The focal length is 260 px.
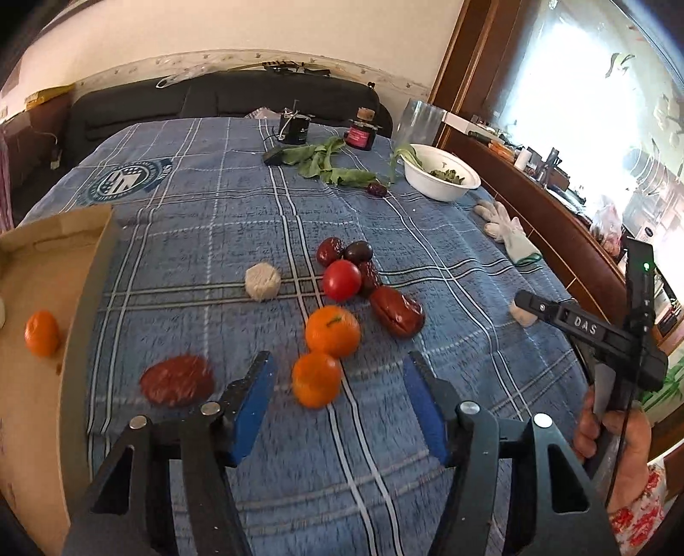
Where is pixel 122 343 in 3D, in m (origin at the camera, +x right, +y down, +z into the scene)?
(-0.148, 0.038, 0.130)

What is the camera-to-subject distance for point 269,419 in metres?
0.132

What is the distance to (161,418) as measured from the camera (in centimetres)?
11.1

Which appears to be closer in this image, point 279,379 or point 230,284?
point 279,379

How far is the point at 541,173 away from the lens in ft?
2.063

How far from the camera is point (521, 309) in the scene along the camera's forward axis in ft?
0.765

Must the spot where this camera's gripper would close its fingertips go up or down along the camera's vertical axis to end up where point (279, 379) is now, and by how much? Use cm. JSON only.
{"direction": "down", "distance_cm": 2.1}

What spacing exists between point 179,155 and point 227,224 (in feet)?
0.755

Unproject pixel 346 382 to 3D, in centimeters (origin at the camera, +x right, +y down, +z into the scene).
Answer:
(0.4, 6.1, 16.0)

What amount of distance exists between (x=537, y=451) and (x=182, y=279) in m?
0.229

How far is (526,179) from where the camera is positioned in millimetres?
603

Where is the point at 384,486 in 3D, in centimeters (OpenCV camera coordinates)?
(2.5, 11.3, 11.6)

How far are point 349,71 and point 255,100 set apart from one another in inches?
22.61

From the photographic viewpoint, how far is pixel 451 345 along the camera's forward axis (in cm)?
20.1

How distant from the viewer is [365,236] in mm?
276

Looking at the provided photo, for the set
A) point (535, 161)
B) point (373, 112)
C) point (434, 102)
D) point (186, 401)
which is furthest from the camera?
point (434, 102)

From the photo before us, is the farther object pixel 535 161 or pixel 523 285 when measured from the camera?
pixel 535 161

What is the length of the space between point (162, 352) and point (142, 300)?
0.049 metres

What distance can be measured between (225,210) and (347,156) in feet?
0.921

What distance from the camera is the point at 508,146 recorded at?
0.774 m

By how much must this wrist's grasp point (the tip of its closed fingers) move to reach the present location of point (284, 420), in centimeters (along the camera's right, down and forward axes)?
(-3.1, 4.1, 0.3)

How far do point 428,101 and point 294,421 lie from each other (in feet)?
5.075

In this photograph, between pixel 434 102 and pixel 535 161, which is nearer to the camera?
pixel 535 161

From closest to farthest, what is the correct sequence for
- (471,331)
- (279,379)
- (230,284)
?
(279,379) → (230,284) → (471,331)

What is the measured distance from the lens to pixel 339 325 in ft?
0.516

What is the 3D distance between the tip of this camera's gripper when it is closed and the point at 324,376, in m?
0.015

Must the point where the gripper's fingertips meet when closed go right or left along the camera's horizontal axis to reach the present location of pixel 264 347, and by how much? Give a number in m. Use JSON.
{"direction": "left", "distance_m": 0.049}
